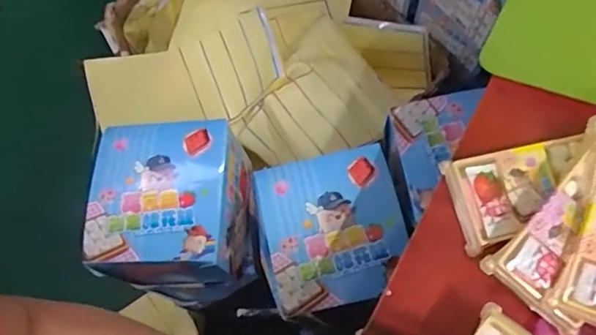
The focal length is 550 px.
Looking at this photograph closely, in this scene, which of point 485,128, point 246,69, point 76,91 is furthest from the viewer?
point 76,91

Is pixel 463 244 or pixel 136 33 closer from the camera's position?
pixel 463 244

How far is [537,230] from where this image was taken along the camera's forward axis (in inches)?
15.18

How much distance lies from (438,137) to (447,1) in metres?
0.29

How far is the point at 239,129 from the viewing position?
918 millimetres

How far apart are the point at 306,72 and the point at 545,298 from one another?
0.61 metres

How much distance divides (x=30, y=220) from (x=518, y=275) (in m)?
1.56

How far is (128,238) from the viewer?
0.58m

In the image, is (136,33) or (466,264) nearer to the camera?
(466,264)

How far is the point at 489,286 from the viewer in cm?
41.2

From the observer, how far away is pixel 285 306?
0.56 metres

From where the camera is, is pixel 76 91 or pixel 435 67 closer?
pixel 435 67

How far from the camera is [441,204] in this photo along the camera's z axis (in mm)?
431

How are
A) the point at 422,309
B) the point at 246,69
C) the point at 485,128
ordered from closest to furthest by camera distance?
1. the point at 422,309
2. the point at 485,128
3. the point at 246,69

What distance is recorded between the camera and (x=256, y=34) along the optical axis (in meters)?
1.00

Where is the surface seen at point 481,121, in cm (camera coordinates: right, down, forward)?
(15.1, -3.8, 45.3)

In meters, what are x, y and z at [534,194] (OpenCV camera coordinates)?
(0.182, 0.020, 0.421)

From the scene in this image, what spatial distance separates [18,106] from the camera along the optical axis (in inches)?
59.91

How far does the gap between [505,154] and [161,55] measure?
723 millimetres

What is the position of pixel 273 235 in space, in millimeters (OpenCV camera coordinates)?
(-26, 71, 576)

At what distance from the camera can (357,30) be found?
1026mm

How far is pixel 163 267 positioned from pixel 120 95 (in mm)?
531

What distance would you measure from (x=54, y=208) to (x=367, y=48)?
43.74 inches
